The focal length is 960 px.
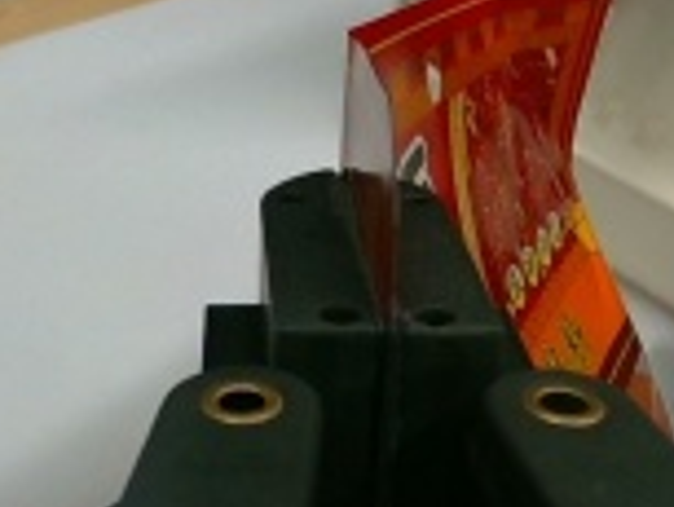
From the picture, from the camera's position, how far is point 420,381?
8.4 cm

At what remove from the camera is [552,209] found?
16.4 cm

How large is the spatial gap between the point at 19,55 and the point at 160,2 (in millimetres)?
108

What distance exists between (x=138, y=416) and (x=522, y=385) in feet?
0.863

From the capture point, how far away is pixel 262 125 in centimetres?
48.3

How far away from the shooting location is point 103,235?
1.283ft

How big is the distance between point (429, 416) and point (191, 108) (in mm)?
412

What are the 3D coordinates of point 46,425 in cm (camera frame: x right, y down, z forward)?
(-9.7, 5.8, 31.3)

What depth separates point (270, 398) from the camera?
0.078 m

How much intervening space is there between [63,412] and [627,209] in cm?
25.1

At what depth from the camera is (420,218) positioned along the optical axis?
108 mm

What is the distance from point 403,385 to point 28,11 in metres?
0.522

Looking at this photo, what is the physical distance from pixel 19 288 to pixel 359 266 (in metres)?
0.286

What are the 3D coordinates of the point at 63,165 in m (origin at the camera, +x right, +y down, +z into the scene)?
(-0.122, -0.039, 0.420)

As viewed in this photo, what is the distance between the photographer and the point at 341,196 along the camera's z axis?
124 millimetres

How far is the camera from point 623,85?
0.542 metres

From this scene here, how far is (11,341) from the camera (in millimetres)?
337

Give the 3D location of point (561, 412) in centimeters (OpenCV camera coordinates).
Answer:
(1.9, 1.3, 8.0)
